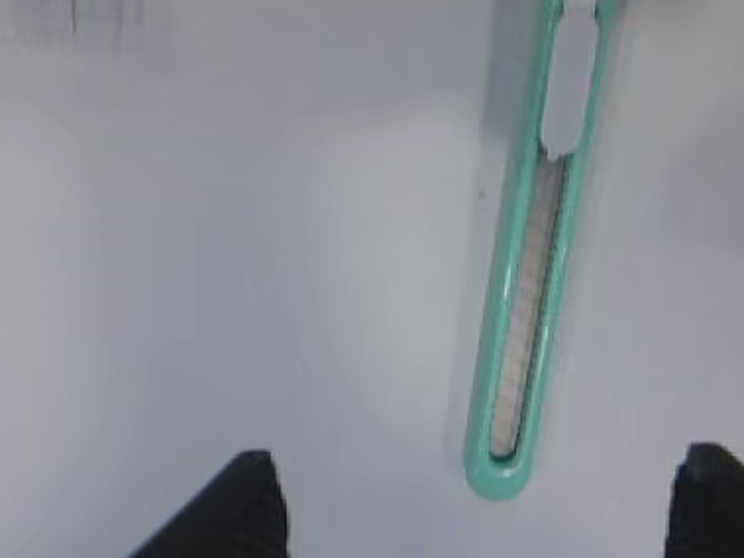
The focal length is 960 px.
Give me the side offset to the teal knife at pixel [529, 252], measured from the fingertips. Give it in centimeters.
The left/right displacement of the teal knife at pixel [529, 252] relative to the tool tip is 1.4 cm to the right.

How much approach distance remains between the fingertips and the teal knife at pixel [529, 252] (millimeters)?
The axial distance from the jaws to the teal knife at pixel [529, 252] is 98 mm.

